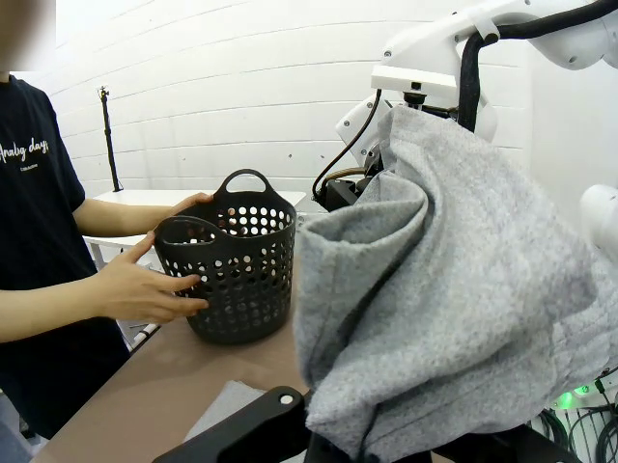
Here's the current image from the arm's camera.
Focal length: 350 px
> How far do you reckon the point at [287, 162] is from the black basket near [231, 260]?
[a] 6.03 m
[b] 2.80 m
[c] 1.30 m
[c] 1.30 m
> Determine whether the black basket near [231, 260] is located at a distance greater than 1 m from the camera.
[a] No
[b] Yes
[a] No
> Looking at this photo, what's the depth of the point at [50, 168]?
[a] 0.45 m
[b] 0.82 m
[a] 0.45 m
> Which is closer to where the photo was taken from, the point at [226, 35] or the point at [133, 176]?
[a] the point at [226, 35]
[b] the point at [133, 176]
[a] the point at [226, 35]
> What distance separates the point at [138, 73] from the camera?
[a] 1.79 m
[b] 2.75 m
[a] 1.79 m
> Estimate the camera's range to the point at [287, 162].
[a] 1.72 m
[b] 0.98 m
[a] 1.72 m
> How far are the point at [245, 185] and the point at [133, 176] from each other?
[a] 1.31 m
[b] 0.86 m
[b] 0.86 m
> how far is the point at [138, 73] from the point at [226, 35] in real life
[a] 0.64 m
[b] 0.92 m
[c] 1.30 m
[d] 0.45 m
[a] 0.64 m
